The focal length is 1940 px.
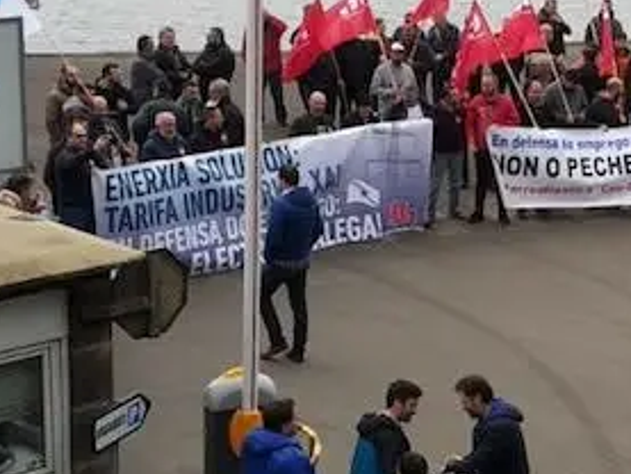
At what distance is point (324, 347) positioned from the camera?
1743cm

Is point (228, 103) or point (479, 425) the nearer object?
point (479, 425)

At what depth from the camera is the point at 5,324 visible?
11.5 m

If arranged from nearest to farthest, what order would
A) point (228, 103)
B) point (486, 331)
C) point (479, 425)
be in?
point (479, 425)
point (486, 331)
point (228, 103)

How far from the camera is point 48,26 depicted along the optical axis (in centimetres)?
4641

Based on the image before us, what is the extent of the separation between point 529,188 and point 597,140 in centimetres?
101

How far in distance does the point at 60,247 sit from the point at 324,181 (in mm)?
8869

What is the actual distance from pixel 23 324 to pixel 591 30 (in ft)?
59.0

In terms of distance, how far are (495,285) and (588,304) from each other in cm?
103

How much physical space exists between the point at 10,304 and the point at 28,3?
302 inches

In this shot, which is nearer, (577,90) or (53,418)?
(53,418)

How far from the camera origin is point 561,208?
2253 cm

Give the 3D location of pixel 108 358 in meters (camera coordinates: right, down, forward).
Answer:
(-1.28, 0.76, 12.13)

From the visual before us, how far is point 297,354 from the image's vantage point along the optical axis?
16977 millimetres

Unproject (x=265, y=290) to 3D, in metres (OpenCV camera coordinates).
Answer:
(-0.43, 0.47, 17.01)

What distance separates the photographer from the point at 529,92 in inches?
930

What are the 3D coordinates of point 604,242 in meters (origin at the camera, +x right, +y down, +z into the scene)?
(3.23, 0.06, 21.47)

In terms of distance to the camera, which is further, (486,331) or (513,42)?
(513,42)

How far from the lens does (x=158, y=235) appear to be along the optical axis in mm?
19540

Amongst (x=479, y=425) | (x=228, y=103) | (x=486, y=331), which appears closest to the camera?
(x=479, y=425)

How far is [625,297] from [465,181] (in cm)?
406

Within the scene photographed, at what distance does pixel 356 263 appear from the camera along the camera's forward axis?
20304 millimetres

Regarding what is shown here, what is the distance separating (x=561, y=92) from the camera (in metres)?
23.0
